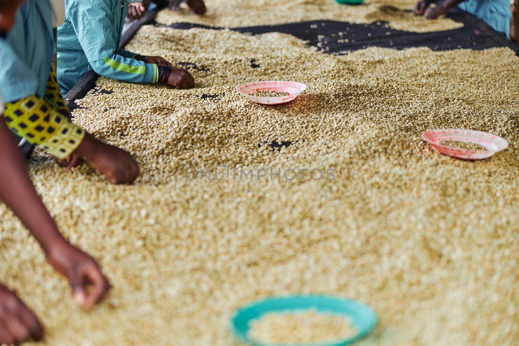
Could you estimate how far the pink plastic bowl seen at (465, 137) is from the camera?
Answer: 177.4 centimetres
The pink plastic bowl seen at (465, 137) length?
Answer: 22.0 centimetres
